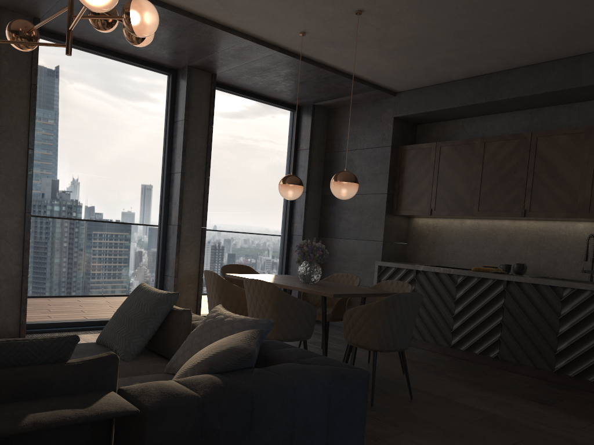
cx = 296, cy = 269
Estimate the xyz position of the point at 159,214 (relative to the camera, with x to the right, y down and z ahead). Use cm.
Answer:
(-162, -65, 603)

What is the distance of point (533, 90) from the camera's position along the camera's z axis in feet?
16.6

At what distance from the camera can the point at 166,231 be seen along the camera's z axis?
19.9 feet

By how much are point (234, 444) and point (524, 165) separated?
4.58m

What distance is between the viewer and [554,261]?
17.6 ft

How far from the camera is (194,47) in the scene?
17.1ft

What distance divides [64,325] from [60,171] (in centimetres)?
160

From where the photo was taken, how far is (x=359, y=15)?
4.29m

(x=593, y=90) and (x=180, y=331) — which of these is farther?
(x=593, y=90)

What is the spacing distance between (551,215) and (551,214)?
0.5 inches

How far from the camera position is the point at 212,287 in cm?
427

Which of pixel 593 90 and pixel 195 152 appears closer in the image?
pixel 593 90

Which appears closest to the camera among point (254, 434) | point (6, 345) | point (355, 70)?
point (6, 345)

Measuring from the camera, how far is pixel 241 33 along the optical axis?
483 cm

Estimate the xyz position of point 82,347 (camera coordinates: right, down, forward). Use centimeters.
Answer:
(-132, 49, 316)

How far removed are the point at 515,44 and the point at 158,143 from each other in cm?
385

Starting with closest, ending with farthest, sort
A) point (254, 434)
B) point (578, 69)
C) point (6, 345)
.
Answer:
point (6, 345) → point (254, 434) → point (578, 69)

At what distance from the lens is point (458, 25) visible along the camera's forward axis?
4320 mm

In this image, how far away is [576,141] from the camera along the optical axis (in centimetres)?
488

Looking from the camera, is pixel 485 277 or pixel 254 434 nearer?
pixel 254 434

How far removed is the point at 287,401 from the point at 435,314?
4062mm

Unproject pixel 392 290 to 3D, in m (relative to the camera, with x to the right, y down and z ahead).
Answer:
(0.90, 0.19, 4.83)

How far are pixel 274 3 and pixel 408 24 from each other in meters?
1.16
